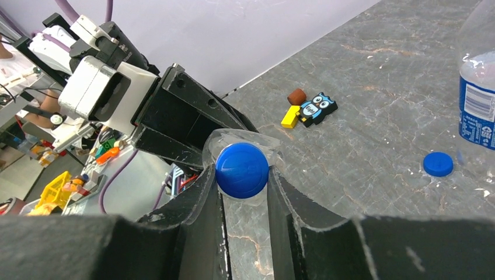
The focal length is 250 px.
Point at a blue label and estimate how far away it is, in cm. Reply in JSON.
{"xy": [477, 97], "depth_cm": 21.4}
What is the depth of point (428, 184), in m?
0.310
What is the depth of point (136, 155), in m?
0.783
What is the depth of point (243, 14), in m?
0.673
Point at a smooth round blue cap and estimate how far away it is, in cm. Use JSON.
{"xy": [241, 166], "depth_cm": 13.2}
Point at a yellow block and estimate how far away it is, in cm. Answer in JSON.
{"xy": [289, 121], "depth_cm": 49.9}
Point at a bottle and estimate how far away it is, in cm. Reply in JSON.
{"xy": [475, 144], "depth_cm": 25.0}
